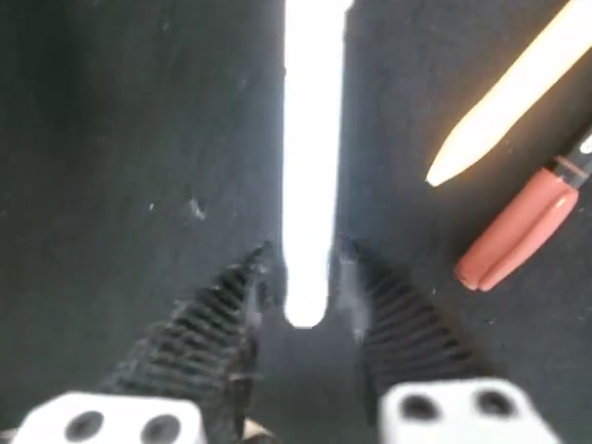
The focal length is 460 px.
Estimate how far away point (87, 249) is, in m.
0.14
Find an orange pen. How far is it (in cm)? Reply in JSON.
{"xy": [544, 76], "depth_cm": 12.2}
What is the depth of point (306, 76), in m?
0.11
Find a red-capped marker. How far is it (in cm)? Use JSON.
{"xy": [518, 233], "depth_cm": 13.5}
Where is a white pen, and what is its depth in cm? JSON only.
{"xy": [311, 147], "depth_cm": 11.8}
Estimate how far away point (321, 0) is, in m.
0.11
